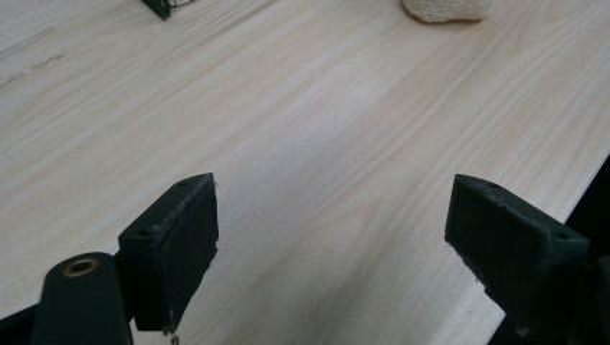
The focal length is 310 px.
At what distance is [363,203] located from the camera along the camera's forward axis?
0.149m

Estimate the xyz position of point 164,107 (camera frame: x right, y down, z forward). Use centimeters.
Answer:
(-7.8, -3.7, 17.3)

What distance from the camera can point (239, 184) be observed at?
0.153 meters

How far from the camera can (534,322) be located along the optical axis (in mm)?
67

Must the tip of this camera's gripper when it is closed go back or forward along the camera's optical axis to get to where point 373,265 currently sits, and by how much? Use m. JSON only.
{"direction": "forward", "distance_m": 0.023}

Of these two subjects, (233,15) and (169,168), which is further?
(233,15)

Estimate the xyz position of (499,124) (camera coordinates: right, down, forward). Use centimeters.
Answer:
(10.6, -2.6, 16.9)

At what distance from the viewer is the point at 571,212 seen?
0.148 meters

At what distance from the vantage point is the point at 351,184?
153 millimetres

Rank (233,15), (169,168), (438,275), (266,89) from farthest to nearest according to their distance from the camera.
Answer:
(233,15) → (266,89) → (169,168) → (438,275)

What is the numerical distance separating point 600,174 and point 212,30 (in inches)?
9.24

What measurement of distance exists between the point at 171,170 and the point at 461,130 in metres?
0.153

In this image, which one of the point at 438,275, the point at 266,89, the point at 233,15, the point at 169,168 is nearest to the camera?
the point at 438,275

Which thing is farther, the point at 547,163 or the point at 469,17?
the point at 469,17

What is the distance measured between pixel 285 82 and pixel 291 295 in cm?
11.6

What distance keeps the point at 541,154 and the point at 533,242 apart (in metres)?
0.123

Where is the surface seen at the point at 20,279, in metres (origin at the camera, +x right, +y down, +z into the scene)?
(-0.122, 0.046, 0.133)

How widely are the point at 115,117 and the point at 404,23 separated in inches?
7.31

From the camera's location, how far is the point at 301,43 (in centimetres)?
19.5

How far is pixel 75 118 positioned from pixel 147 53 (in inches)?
2.21

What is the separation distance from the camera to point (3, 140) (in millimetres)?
164

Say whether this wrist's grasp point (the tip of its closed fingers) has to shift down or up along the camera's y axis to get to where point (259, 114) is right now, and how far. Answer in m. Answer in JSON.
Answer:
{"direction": "up", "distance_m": 0.040}

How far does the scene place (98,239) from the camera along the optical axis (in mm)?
141

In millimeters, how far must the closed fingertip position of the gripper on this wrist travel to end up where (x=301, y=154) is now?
51

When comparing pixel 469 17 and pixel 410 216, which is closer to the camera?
pixel 410 216

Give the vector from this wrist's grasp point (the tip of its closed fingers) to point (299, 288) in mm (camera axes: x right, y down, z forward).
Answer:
(-12, 42, 19)

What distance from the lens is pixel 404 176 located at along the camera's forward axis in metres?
0.156
